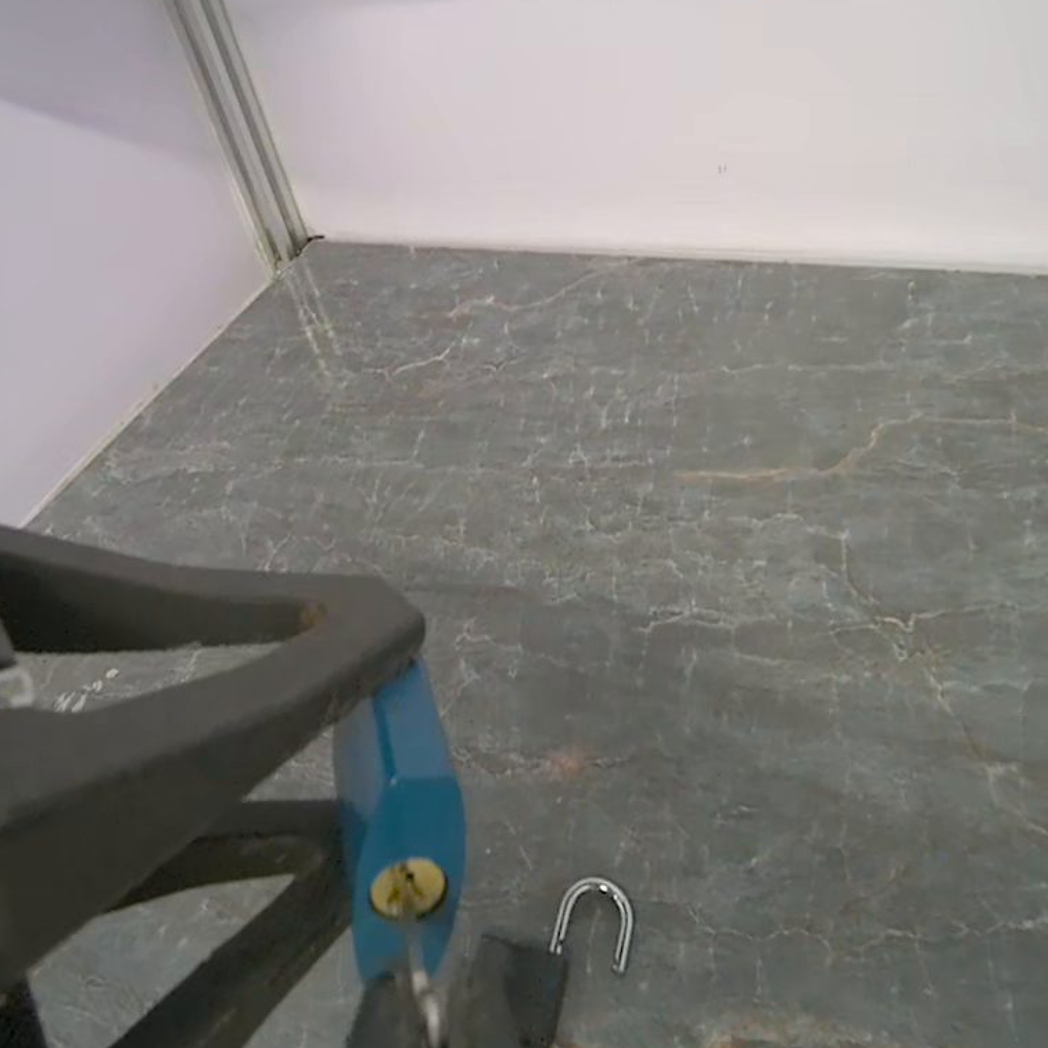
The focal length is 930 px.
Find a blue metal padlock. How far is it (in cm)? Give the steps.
Position in the image: (394, 763)
Edges: (344, 827), (464, 814)
Size in pixels = √((464 − 344)² + (827 − 814)²) = 121 px
Real size ≈ 1.7 cm
Distance from the camera = focal length × real size ÷ size in pixels = 930 × 1.7 ÷ 121 = 13.1 cm
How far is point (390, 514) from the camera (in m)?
0.53
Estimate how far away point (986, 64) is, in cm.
50.8
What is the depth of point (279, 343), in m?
0.71
